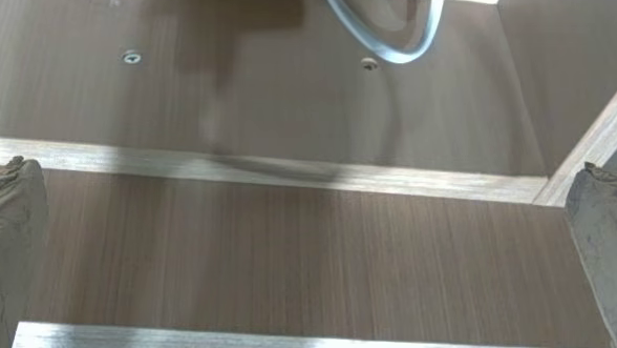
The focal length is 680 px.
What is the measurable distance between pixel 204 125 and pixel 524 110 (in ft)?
0.486

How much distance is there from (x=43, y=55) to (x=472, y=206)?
0.660 feet

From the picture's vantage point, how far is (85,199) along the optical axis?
0.269 meters

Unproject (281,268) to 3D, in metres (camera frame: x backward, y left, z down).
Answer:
(-0.268, 0.011, 0.037)

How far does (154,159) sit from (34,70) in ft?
0.229

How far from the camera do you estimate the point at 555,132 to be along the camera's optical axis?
0.987 ft

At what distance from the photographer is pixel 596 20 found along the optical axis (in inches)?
10.89

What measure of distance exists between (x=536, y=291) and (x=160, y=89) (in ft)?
0.596

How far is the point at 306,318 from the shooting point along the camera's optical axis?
257 mm

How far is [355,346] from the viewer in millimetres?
256

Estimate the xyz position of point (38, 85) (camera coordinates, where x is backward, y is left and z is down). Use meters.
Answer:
(-0.289, 0.118, -0.039)

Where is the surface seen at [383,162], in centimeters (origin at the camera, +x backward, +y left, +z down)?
(-29.7, -3.1, -0.5)

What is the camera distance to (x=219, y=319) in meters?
0.251

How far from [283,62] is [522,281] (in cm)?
14.3

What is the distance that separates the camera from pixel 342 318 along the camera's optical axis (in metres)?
0.260

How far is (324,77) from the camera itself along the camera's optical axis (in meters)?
0.319

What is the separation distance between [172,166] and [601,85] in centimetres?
17.1

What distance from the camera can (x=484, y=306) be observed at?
0.274 metres
